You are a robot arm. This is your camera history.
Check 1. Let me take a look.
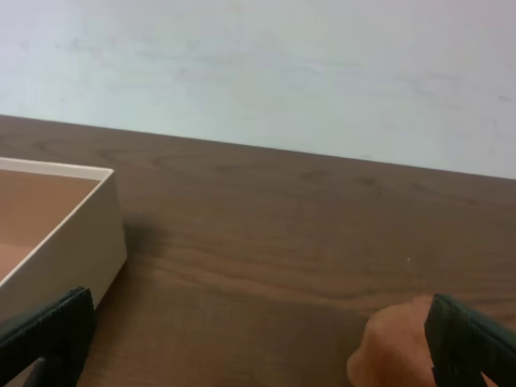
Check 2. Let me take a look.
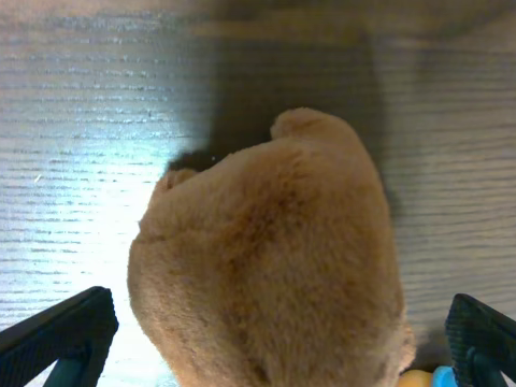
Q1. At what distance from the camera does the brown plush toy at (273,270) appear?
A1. approx. 3.3 inches

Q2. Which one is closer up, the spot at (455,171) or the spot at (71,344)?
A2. the spot at (71,344)

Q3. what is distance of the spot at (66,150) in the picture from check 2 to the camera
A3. approx. 5.6 inches

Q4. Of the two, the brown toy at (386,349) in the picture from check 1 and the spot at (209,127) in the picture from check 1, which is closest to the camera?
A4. the brown toy at (386,349) in the picture from check 1

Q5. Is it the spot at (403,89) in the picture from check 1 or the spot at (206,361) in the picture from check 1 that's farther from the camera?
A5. the spot at (403,89) in the picture from check 1

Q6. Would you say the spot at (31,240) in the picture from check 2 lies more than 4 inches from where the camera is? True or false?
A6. true

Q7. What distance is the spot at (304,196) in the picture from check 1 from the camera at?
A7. approx. 19.0 inches

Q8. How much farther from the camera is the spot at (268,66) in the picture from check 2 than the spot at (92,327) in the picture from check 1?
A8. 1.5 inches

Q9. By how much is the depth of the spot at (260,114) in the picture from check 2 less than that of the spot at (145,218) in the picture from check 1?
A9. 10.8 inches

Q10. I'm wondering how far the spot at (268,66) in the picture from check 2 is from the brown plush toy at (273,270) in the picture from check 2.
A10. approx. 3.2 inches

